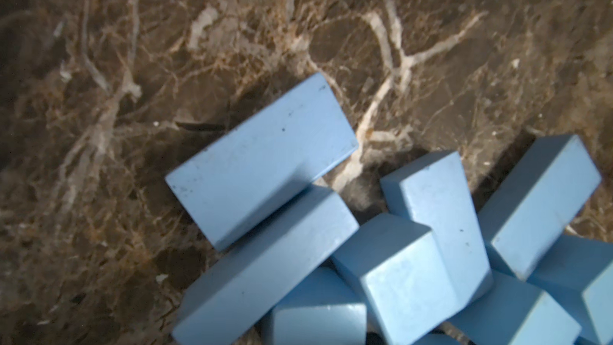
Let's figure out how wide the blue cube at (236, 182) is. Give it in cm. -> approx. 2.8 centimeters
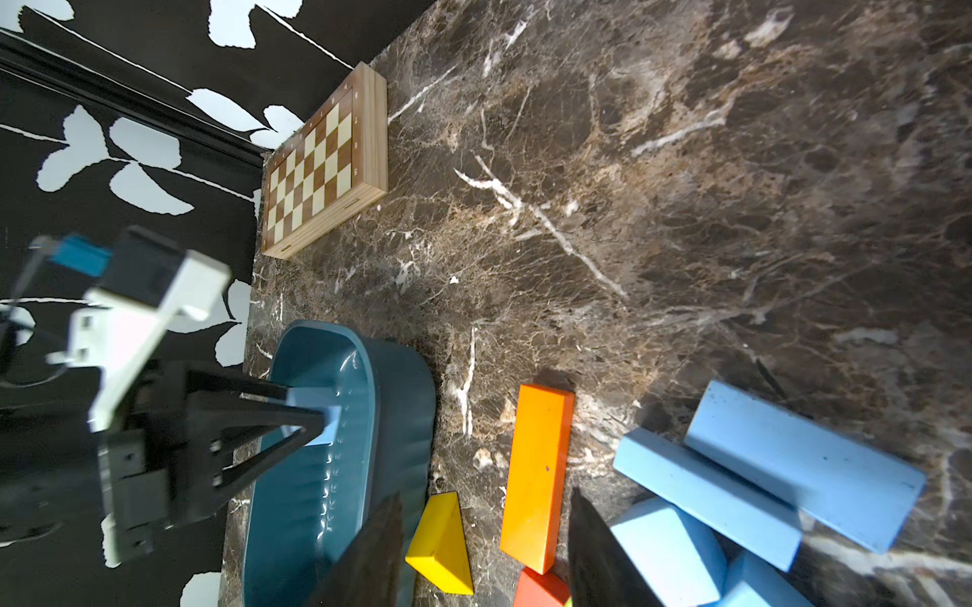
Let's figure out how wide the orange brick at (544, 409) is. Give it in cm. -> approx. 3.1 centimeters
